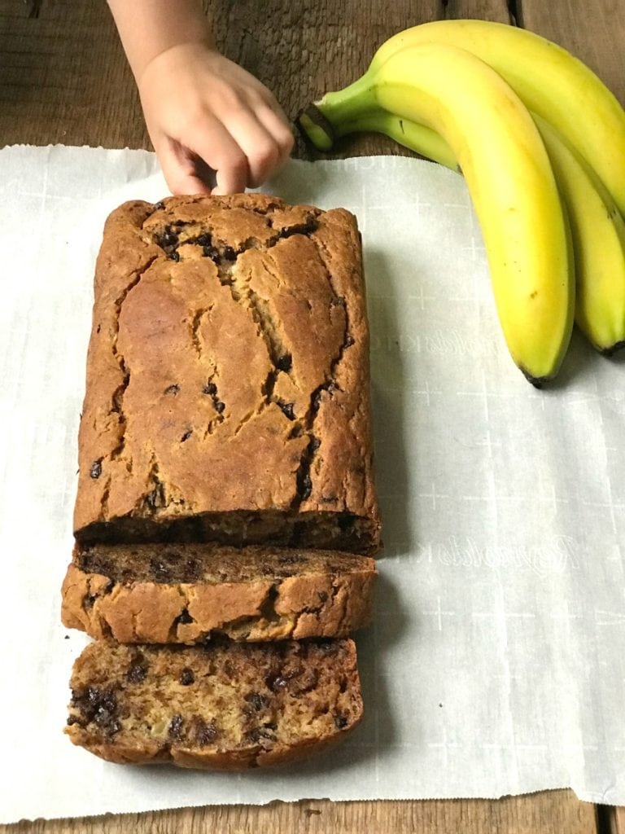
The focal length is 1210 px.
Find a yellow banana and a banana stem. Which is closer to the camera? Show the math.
Yellow banana: at (490, 184), depth ≈ 52.5 cm
Banana stem: at (337, 111), depth ≈ 58.5 cm
Comparison: 52.5 < 58.5
Closer: yellow banana
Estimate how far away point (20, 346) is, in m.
0.54
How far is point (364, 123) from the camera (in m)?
0.60
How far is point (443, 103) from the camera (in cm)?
53.8
